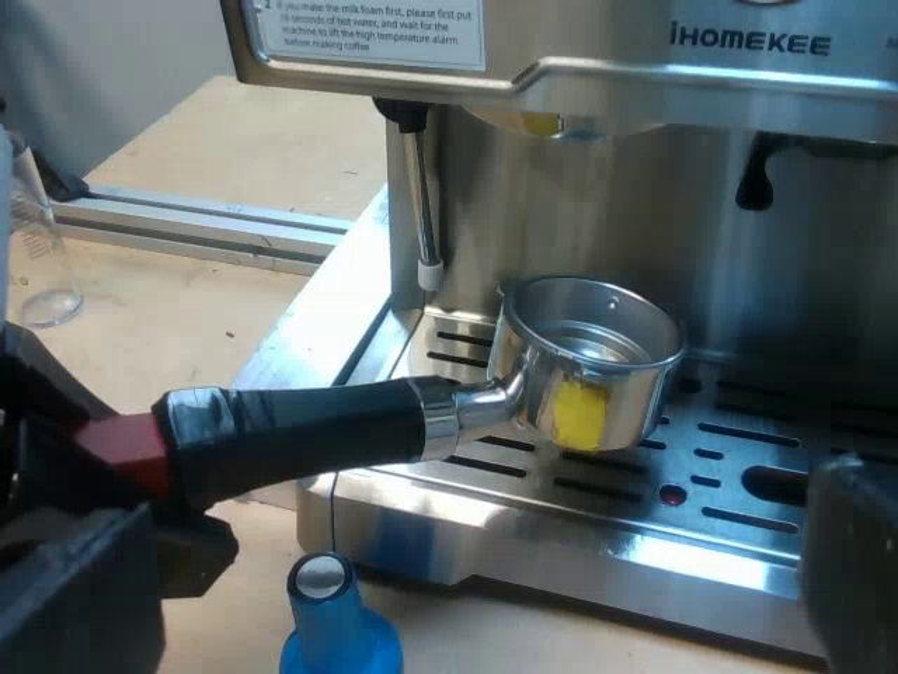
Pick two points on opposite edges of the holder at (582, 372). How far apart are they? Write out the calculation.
Real size: about 15.9 cm
Edges: (157, 423), (684, 348)
Size in pixels = sqrt((684 - 157)^2 + (423 - 348)^2) = 532 px
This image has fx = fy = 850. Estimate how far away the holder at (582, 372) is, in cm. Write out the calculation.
Depth = focal length * real size / size in pixels = 850 * 15.9 / 532 = 25.4 cm
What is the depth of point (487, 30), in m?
0.235
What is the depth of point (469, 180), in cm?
40.2
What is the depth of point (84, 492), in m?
0.202
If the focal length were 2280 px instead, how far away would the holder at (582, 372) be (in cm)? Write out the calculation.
Depth = focal length * real size / size in pixels = 2280 * 15.9 / 532 = 68.1 cm
